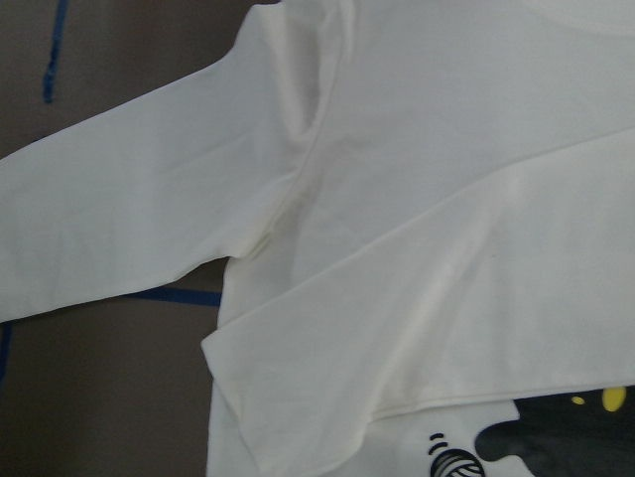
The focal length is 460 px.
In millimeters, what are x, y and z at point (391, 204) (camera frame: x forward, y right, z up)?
(298, 47, 21)

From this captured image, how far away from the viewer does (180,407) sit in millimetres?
318

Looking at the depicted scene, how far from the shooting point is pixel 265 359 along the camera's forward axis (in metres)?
0.305

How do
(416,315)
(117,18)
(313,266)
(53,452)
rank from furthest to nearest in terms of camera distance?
(117,18), (53,452), (313,266), (416,315)

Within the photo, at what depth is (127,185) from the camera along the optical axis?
35.0cm

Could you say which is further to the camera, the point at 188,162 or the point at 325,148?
the point at 188,162

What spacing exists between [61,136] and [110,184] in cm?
6.5

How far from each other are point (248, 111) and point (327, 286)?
0.458 feet

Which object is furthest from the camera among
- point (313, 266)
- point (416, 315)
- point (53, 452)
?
point (53, 452)

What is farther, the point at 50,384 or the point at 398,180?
the point at 50,384

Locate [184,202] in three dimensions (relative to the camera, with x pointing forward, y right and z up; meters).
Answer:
(0.337, -0.099, 0.026)

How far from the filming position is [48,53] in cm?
38.4

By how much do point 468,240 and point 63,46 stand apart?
359mm

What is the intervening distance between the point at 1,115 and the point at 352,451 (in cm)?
38.8

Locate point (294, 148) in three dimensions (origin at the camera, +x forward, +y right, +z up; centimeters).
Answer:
(32.2, -1.7, 6.2)

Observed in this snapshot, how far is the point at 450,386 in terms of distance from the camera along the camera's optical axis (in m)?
0.276

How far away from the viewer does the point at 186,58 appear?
35.2cm

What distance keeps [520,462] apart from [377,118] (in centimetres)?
22.7

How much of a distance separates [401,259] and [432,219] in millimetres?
32

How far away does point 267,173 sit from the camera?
1.064ft

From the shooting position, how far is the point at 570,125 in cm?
28.1

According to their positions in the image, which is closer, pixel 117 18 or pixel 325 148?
pixel 325 148

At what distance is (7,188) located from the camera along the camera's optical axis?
0.376 meters
